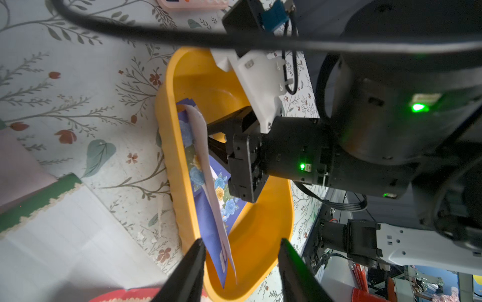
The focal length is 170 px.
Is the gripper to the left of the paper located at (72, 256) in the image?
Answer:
No
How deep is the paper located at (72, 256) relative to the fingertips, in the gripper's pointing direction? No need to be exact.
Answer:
19 mm
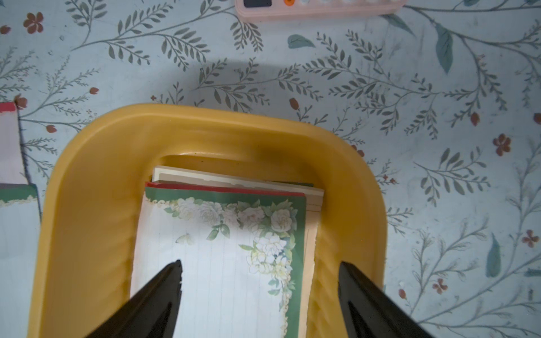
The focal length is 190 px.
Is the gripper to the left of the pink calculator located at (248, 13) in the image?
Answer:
No
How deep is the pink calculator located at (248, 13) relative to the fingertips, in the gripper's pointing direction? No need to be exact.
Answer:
114 mm
